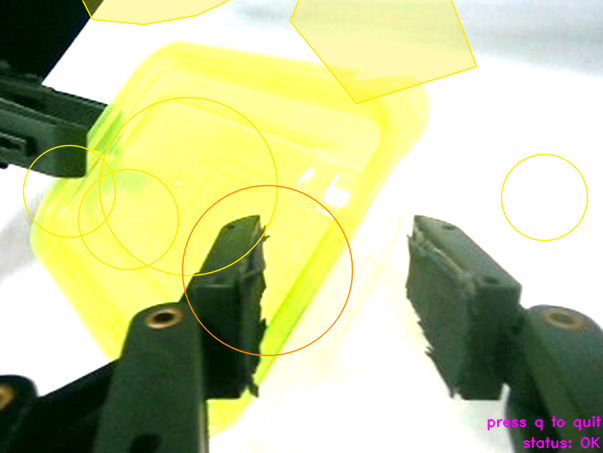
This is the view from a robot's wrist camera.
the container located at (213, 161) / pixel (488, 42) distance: 11.9 cm
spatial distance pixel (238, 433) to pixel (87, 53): 35.7 cm
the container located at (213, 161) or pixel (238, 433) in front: Pixel (238, 433)
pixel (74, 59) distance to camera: 37.3 cm
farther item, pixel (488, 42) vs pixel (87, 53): Pixel (87, 53)
